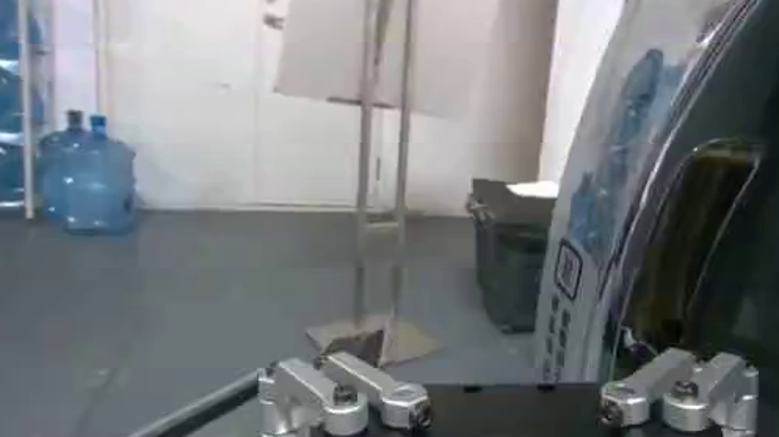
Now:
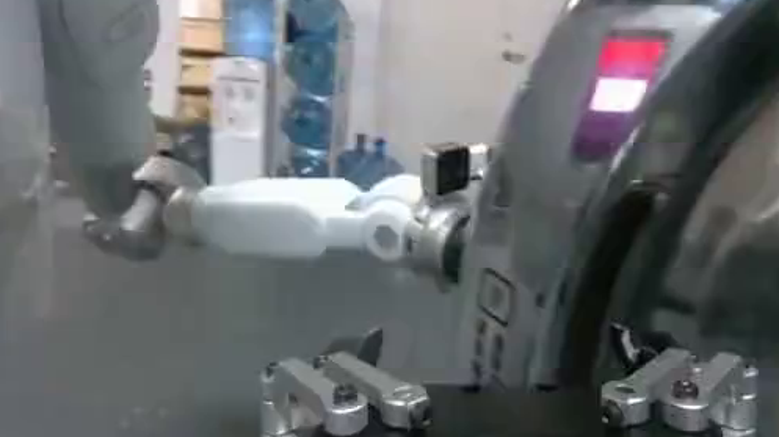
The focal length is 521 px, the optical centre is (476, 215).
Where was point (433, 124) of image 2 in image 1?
[178, 101]
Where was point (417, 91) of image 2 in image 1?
[154, 58]
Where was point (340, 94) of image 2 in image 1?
[35, 57]
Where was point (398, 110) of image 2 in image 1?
[130, 81]
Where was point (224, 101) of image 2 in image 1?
out of view
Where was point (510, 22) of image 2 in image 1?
out of view
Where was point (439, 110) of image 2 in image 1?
[186, 82]
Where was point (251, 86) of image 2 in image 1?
out of view
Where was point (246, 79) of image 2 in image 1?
out of view
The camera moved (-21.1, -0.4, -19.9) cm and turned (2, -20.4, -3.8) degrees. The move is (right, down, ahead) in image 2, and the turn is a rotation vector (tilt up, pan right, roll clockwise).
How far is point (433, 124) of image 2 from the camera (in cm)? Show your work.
In image 1: (178, 101)
Lens distortion: small
Without the rotation = (178, 101) rotated by (-2, 20.4, 3.8) degrees = (397, 121)
Parallax in x = 397 − 433 = -36 px
Pixels from centre = 397 − 476 = -79 px
Depth = (focal length × move right − pixels from centre × move ahead) / parallax = (521 × (-21.1) − (-79) × (-19.9)) / (-36) = (-10993.1 − 1572.1) / (-36) = -12565.2 / (-36) = 349.0 cm
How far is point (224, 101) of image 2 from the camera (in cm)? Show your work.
In image 1: out of view, so can't triangulate
Depth by eye ≈ 297.4 cm
